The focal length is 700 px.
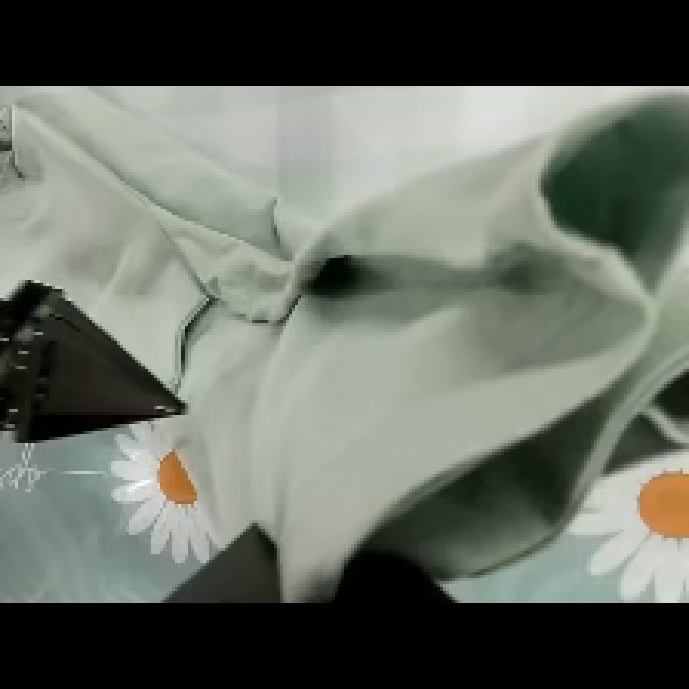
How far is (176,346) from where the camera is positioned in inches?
18.81

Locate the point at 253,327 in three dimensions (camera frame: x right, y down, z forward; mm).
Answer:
(-30, -37, 464)

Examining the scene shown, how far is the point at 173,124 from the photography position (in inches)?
19.33

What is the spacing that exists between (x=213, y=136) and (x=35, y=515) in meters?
0.316

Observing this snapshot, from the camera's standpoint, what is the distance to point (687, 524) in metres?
0.389

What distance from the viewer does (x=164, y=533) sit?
1.665 ft

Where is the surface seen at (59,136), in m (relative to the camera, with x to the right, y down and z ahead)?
(-0.168, -0.174, 0.497)

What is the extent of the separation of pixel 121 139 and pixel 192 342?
0.490 ft

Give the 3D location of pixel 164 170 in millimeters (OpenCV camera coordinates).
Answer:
(-91, -144, 476)

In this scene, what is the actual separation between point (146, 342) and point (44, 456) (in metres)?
0.137

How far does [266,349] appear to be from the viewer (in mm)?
456

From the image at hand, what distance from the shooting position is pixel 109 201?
0.490 m

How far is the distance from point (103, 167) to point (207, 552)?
27.8 cm

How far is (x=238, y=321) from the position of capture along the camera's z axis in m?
0.470

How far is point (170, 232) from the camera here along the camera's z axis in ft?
1.558

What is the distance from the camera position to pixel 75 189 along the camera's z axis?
1.643 feet

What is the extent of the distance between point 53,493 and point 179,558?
11.6 centimetres

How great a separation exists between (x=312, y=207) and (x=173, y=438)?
0.185 metres
